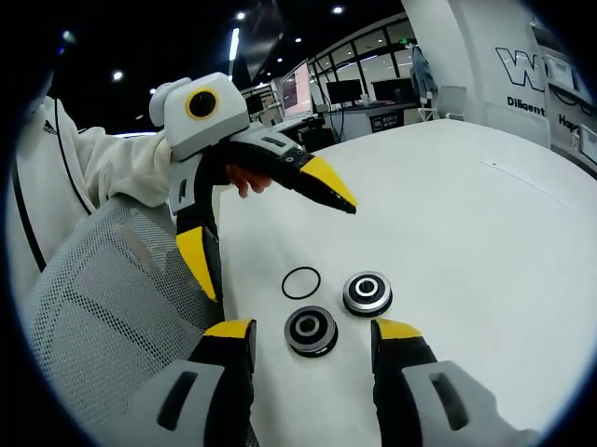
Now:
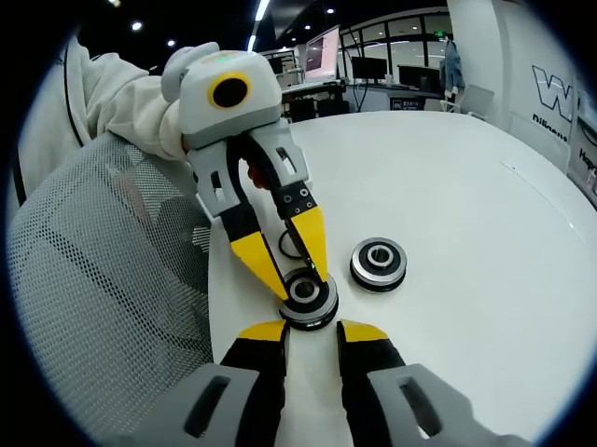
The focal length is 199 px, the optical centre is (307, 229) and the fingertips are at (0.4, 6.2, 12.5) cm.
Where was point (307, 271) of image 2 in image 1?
[308, 310]
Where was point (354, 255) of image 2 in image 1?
[345, 290]
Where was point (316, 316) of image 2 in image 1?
[318, 345]
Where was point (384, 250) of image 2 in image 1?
[370, 281]
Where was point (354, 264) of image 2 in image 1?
[345, 297]
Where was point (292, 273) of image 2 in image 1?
[296, 312]
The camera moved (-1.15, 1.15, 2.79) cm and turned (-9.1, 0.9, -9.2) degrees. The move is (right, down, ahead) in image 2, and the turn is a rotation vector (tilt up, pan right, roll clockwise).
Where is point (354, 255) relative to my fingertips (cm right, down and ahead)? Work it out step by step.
Same point in image 1: (345, 290)
Lens distortion: small
Corrected for the turn = (345, 290) rotated by (9.1, -0.9, 9.2) degrees = (333, 262)
Disparity in x = 333 - 354 = -21 px
Pixels from centre = 333 - 307 = 26 px
Depth = (focal length * move right - pixels from centre * move ahead) / disparity = (199 * (-1.15) - 26 * 2.79) / (-21) = (-228.85 - 72.54) / (-21) = -301.39 / (-21) = 14.4 cm
Right of the camera ~ 3.6 cm
Down from the camera ~ 2.0 cm
From the fingertips = (right, down, depth) - fingertips = (3.6, 2.0, 14.4) - (0.4, 6.2, 12.5) = (3.2, -4.2, 1.9) cm
Between the fingers? no
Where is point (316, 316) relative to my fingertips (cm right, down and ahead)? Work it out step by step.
Same point in image 1: (318, 345)
Lens distortion: large, but it has little effect on this depth
Corrected for the turn = (318, 345) rotated by (9.1, -0.9, 9.2) degrees = (299, 306)
Disparity in x = 299 - 316 = -17 px
Pixels from centre = 299 - 307 = -8 px
Depth = (focal length * move right - pixels from centre * move ahead) / disparity = (199 * (-1.15) - (-8) * 2.79) / (-17) = (-228.85 - (-22.32)) / (-17) = -206.53 / (-17) = 12.1 cm
Right of the camera ~ 0.6 cm
Down from the camera ~ 5.8 cm
From the fingertips = (right, down, depth) - fingertips = (0.6, 5.8, 12.1) - (0.4, 6.2, 12.5) = (0.2, -0.4, -0.4) cm
Between the fingers? yes
